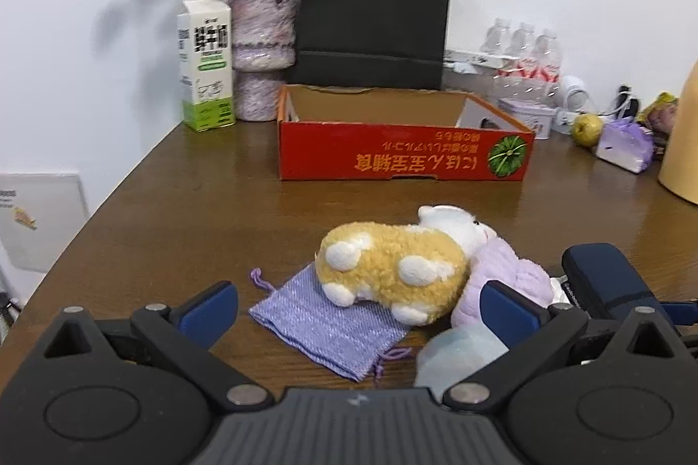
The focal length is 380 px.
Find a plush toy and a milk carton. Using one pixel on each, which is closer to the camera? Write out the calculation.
Plush toy: at (413, 270), depth ≈ 21.7 cm
Milk carton: at (204, 26), depth ≈ 52.6 cm
Compare the depths: 21.7 < 52.6
Answer: plush toy
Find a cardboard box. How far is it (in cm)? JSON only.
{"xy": [334, 132], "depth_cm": 41.9}
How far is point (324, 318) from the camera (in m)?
0.240
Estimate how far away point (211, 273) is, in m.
0.281
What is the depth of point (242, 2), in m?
0.551
